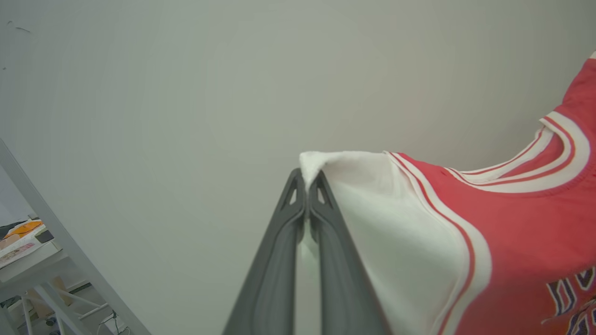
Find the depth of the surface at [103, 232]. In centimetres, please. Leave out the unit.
34.3
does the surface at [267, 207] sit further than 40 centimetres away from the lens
no
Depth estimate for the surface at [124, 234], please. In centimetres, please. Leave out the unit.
34.5
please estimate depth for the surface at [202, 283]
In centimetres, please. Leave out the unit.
37.4
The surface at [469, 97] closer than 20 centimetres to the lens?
no
